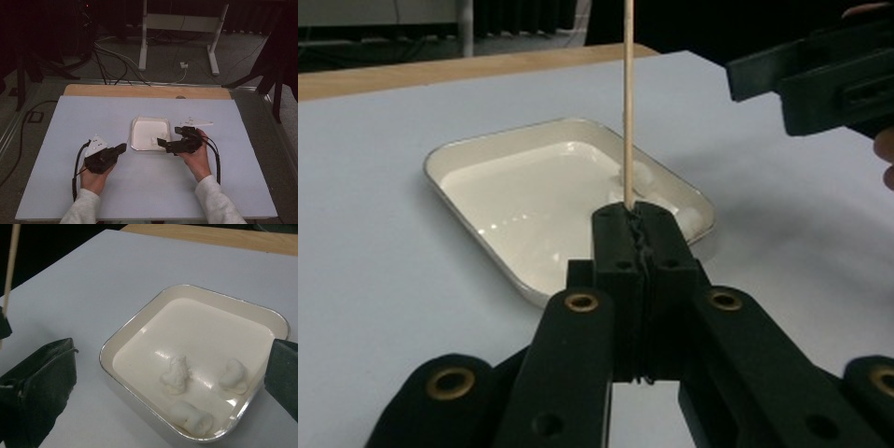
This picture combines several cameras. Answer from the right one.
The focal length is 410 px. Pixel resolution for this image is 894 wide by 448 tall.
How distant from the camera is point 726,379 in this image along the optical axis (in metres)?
0.06

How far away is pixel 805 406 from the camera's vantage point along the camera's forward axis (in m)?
0.05

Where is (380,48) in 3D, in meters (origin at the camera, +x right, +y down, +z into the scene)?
(-0.983, -0.805, 1.824)

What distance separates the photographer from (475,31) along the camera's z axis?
80.31 inches

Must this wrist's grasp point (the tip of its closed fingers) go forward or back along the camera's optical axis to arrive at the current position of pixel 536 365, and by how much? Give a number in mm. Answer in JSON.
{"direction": "back", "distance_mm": 56}

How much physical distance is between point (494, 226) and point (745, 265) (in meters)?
0.16

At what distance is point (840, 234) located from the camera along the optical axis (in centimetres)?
31.0

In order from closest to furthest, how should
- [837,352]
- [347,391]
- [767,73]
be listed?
[347,391] → [837,352] → [767,73]

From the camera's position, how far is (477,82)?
1.275ft

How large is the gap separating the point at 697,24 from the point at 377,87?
871 millimetres

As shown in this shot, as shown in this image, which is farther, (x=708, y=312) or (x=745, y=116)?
(x=745, y=116)

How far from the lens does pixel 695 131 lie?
396mm

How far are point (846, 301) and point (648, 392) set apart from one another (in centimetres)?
15.3

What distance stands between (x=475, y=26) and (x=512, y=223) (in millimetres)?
2116

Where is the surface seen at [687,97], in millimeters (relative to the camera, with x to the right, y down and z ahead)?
(104, -142, 458)

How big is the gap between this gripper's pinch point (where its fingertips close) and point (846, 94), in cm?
11.0

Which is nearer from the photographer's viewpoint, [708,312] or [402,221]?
[708,312]

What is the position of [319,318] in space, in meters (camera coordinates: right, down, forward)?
(-0.124, 0.042, 0.178)

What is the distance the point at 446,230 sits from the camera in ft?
0.77

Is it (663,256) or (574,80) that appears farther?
(574,80)

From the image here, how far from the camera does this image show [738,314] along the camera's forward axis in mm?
69

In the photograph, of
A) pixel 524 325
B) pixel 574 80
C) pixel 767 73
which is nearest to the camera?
pixel 524 325

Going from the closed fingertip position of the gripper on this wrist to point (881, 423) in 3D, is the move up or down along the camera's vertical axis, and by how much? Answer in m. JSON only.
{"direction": "down", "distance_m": 0.017}

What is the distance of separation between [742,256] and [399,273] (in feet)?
0.68

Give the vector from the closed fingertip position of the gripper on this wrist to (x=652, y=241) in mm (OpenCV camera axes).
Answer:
(4, -4, -30)

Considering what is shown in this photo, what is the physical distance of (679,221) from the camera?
0.926 ft

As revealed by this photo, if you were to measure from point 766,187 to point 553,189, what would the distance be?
0.18 m
